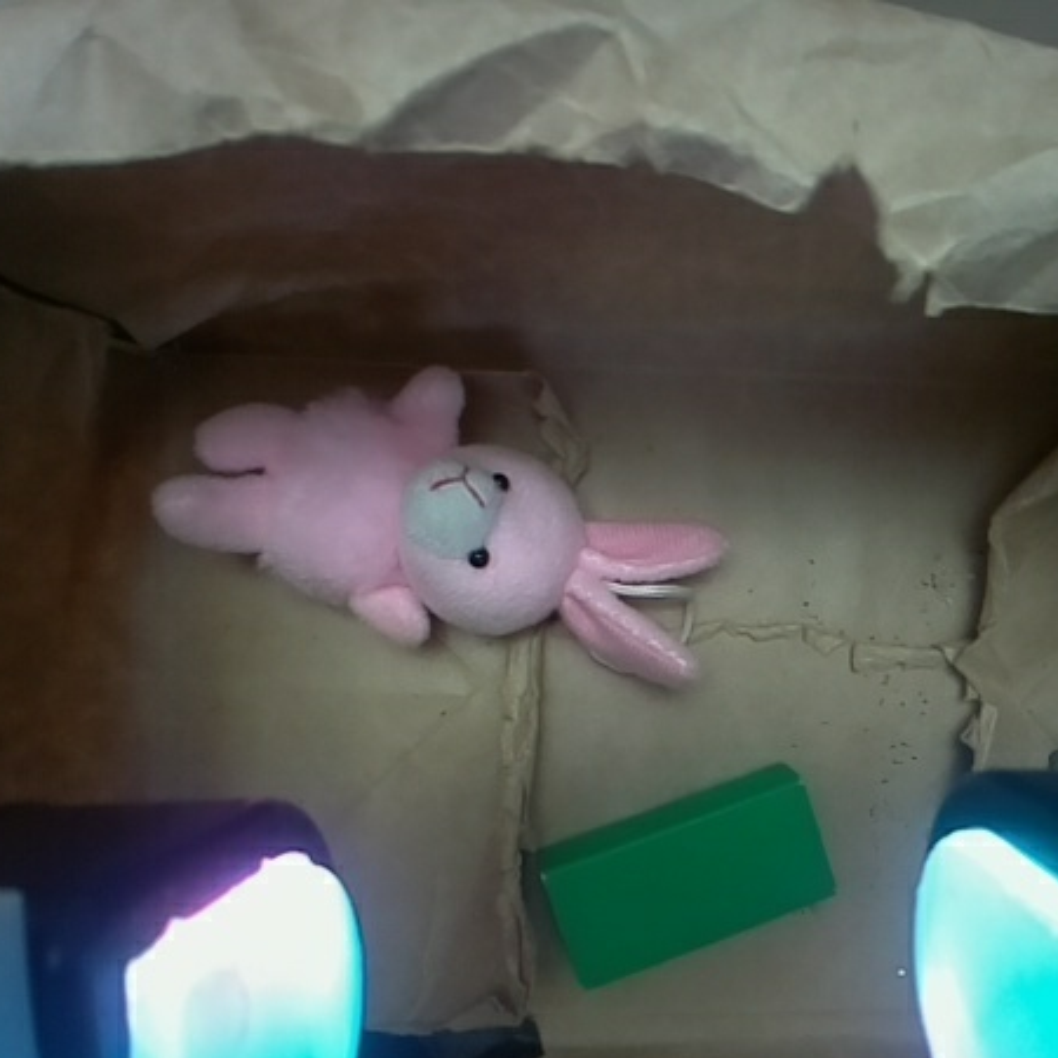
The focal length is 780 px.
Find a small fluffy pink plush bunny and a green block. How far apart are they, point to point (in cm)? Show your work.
Small fluffy pink plush bunny: at (353, 494), depth ≈ 15.0 cm
Green block: at (725, 859), depth ≈ 16.9 cm
Offset across the image ≈ 10.8 cm
Depth offset = 16.9 - 15.0 = 1.9 cm
Total distance = sqrt(offset across the image^2 + depth offset^2) = sqrt(10.8^2 + 1.9^2) = 11.0 cm
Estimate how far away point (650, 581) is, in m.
0.165
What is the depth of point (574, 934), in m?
0.167
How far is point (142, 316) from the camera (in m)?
0.150
